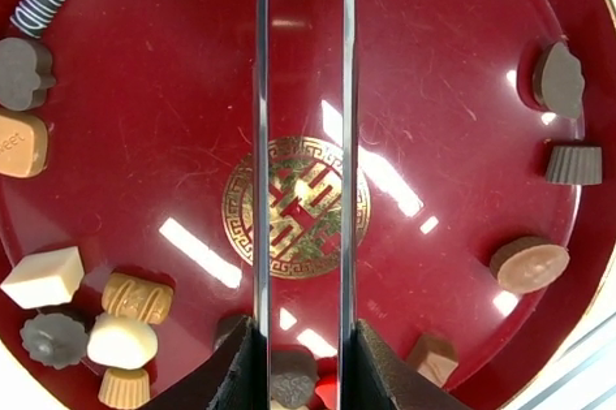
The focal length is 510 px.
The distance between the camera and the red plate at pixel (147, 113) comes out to 8.7 in.
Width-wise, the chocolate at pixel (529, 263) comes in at 1.3 in.
